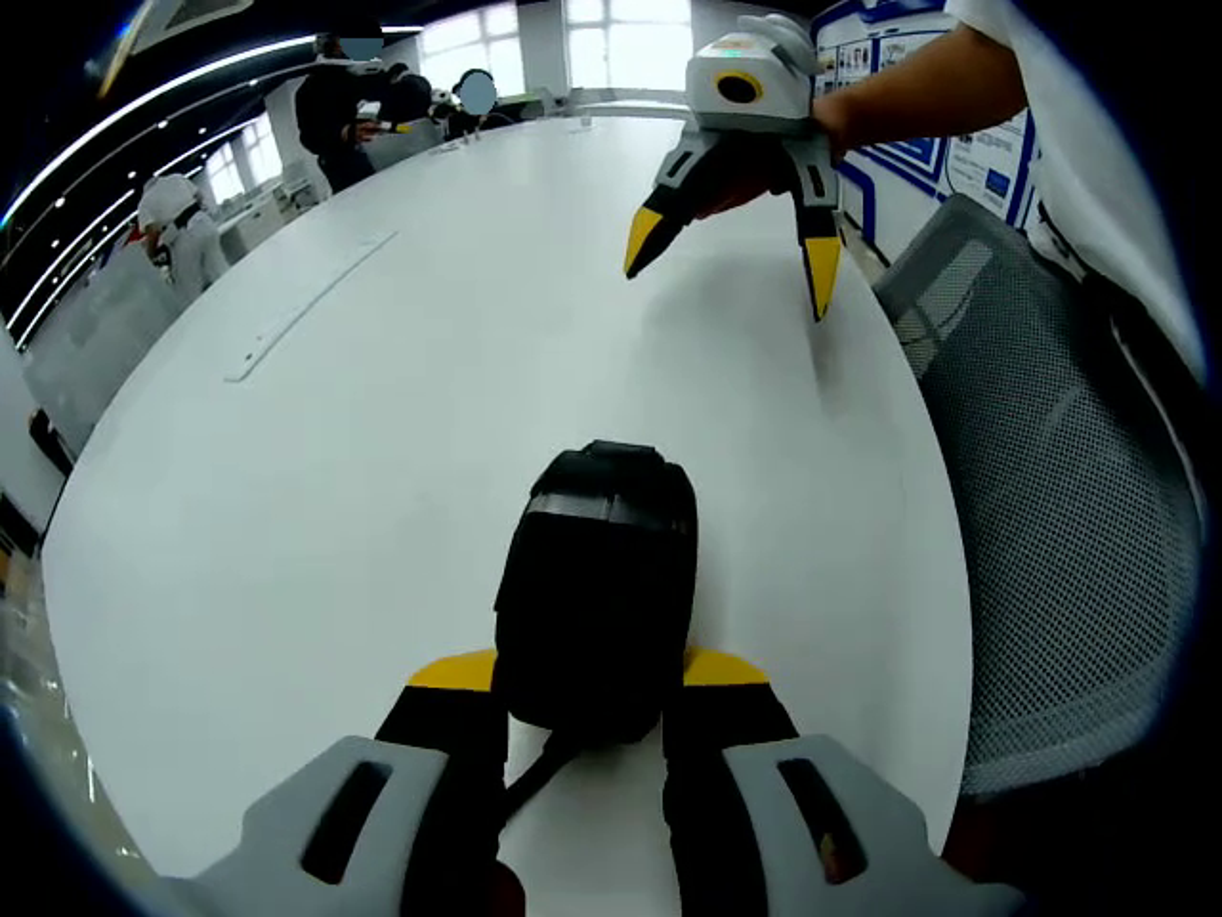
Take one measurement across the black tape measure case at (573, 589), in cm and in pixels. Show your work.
Physical span: about 3.9 cm
Opposite edges: (502, 580), (690, 606)
Span in pixels = sqrt((690 - 502)^2 + (606 - 580)^2) = 190 px
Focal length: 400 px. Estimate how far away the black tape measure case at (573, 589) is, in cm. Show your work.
Depth = focal length * physical span / span in pixels = 400 * 3.9 / 190 = 8.2 cm
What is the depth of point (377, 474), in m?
0.201
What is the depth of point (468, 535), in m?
0.180
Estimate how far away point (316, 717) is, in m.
0.123
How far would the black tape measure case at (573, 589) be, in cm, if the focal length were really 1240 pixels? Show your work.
Depth = focal length * physical span / span in pixels = 1240 * 3.9 / 190 = 25.5 cm
